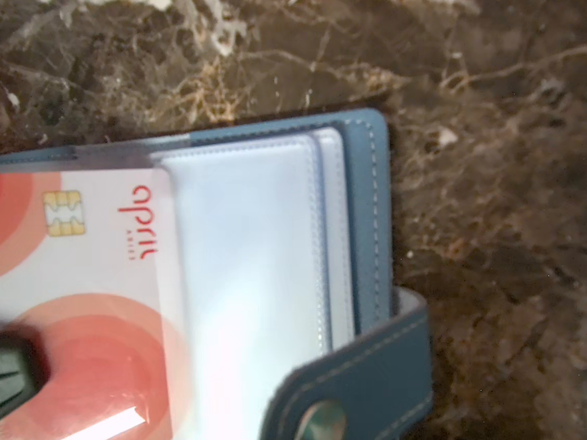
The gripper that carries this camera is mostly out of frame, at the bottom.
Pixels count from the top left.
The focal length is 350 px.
Input: The gripper needs to line up with the white credit card at (x=69, y=261); what side-to-side move does that take in cm? Use signs: + is right.
Output: -7.1
Input: Check the wrist cam and decide if the hand goes up or down to aim at the white credit card at (x=69, y=261).
Output: up
Input: Is the gripper going to be short of the white credit card at (x=69, y=261) even after moving 4 cm in the direction it points? Write 1 for yes and 0 for no.
Output: 0
